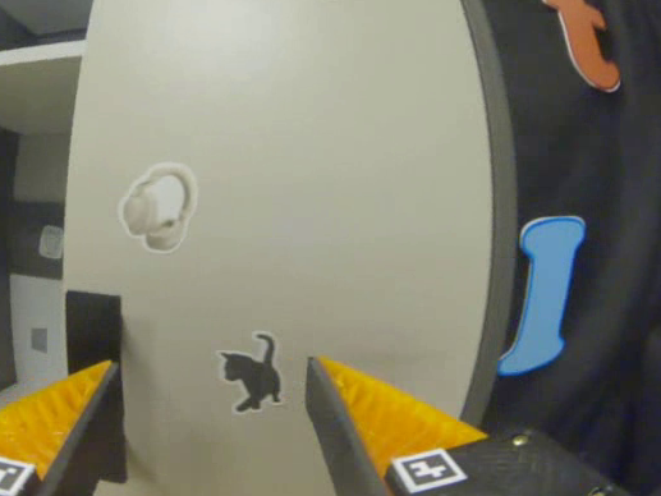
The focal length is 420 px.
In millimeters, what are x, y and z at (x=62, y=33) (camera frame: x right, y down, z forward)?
(-369, -349, 419)

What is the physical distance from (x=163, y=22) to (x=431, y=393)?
30.0cm

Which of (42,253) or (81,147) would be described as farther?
(42,253)

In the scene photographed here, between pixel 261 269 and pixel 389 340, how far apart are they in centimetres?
8.5

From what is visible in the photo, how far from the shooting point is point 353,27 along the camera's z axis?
212 millimetres

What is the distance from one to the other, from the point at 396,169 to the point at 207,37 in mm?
137

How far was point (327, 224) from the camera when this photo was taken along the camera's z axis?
215 millimetres

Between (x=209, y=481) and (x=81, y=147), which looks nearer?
(x=81, y=147)

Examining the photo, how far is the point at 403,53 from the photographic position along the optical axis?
21.8 cm

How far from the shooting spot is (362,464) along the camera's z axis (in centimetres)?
9.1

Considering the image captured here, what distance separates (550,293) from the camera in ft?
2.08

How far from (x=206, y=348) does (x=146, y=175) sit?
0.364 feet

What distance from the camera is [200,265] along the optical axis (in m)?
0.20

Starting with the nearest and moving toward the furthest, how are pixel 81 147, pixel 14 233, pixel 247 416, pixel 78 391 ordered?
pixel 78 391
pixel 81 147
pixel 247 416
pixel 14 233

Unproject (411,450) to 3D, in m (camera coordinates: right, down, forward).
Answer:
(0.025, 0.060, 0.096)

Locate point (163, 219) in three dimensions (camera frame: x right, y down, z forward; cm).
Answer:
(-8.6, -1.6, 19.9)

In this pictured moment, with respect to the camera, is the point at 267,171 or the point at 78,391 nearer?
the point at 78,391

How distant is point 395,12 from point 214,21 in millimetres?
114

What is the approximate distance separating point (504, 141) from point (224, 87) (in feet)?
0.56

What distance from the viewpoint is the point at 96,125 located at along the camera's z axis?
7.46 inches

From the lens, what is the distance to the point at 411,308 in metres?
0.23

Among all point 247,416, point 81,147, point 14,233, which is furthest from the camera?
point 14,233

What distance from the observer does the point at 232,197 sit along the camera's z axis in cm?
20.5
